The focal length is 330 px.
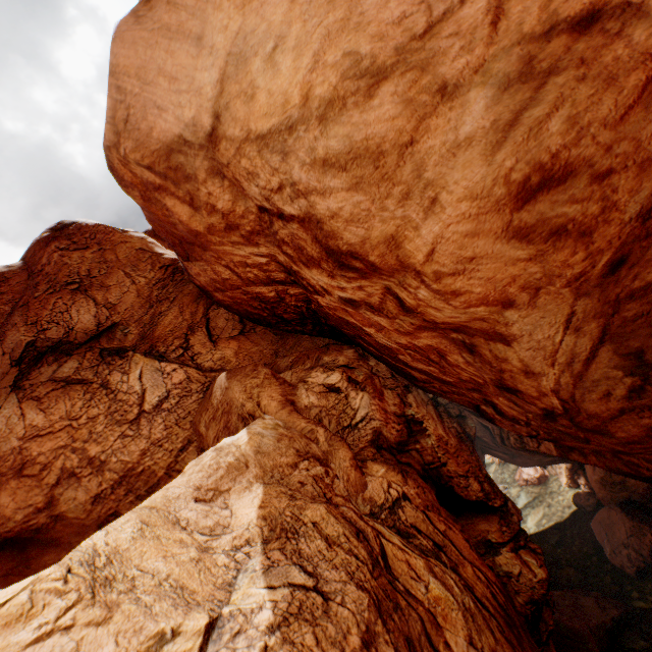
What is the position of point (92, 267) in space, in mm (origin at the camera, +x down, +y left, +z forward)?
(-3383, 13503, 18828)

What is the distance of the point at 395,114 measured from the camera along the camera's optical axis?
6.62m

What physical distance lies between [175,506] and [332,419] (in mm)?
6040

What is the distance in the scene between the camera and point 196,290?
19391 millimetres

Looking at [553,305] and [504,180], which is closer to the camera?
[504,180]

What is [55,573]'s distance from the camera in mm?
6102

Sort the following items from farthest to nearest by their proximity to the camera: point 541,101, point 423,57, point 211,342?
point 211,342 > point 423,57 > point 541,101

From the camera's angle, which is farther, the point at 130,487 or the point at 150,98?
the point at 130,487

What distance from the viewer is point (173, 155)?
9.65 meters

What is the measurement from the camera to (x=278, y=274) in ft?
43.9

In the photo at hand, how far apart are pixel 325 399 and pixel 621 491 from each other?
22715mm

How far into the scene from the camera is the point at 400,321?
10.3m

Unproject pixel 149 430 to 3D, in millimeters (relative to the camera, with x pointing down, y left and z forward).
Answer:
(4354, 7370, 13594)

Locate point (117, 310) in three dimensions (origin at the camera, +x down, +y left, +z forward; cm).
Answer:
(-86, 1137, 1780)

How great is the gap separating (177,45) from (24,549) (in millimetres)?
17067

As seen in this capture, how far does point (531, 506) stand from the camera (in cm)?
2900

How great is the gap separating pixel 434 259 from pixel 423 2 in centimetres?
500

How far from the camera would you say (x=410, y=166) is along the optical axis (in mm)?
7062

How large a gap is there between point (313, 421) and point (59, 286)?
16.5 meters

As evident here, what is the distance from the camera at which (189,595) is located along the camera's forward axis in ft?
19.7

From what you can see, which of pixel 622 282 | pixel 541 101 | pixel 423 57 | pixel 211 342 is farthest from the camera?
pixel 211 342

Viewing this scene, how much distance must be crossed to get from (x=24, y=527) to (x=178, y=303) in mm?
11214

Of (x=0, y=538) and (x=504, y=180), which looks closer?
(x=504, y=180)
